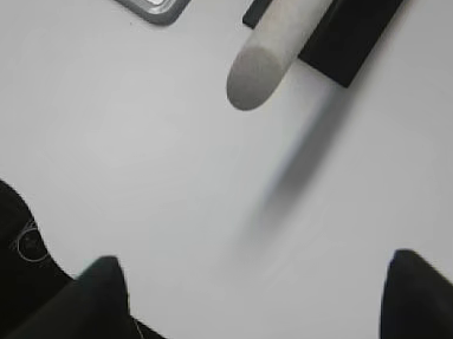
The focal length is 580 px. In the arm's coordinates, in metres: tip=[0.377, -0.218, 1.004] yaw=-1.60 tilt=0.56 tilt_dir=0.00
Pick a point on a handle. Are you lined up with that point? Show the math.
Handle: pixel (303, 0)
Where the gripper would land: (257, 273)
Offset right in the image: about 0.016 m
Offset up in the image: about 0.100 m
Image right, in the arm's axes = (cos(yaw), sin(yaw)) = (cos(-1.60), sin(-1.60)) = (-0.029, -1.000)
Image up, in the arm's axes = (-sin(yaw), cos(yaw)) = (1.000, -0.029)
Move = offset right * image right + offset up * image up = 0.016 * (-0.029, -1.000) + 0.100 * (1.000, -0.029) = (0.100, -0.019) m
New position = tip + move = (0.377, -0.218) + (0.100, -0.019) = (0.477, -0.237) m
Length of the move = sqrt(0.100^2 + (-0.019)^2) = 0.102 m
Lined up (within 0.02 m)? 0.102 >= 0.02, so no
